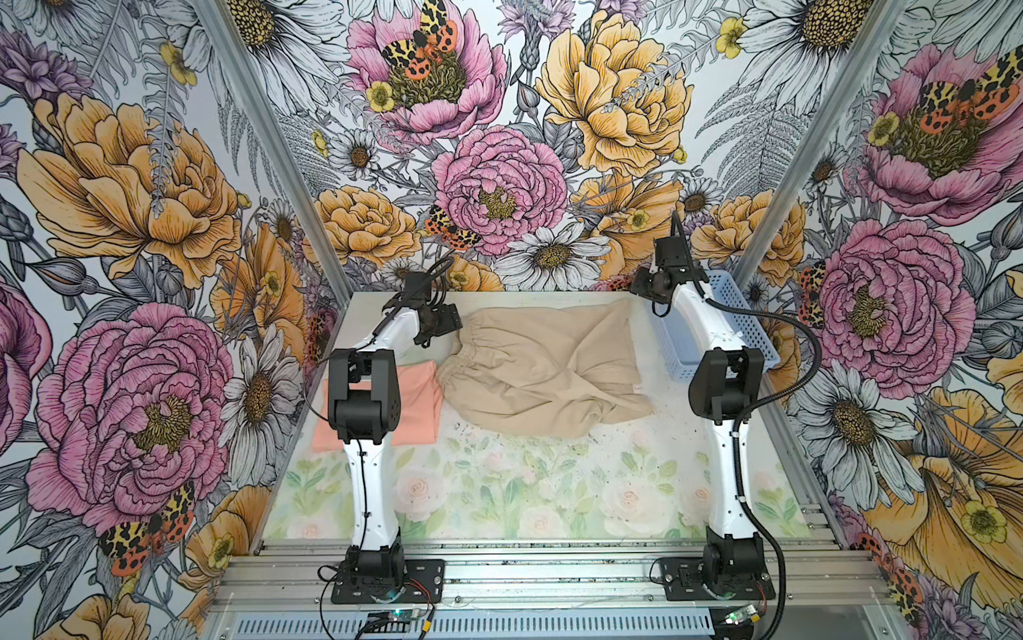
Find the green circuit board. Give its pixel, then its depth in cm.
(394, 621), 72.9 cm
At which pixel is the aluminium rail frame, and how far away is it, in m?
(262, 574), 0.811 m
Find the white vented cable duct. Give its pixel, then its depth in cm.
(476, 625), 71.8 cm
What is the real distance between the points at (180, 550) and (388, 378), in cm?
47.4
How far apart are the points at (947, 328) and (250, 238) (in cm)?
127.5
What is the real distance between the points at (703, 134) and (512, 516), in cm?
93.1
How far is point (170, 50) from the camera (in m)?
0.648
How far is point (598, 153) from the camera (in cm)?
95.1
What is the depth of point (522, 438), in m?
0.938
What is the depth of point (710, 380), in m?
0.658
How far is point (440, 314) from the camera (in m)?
0.977
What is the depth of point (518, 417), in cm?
95.6
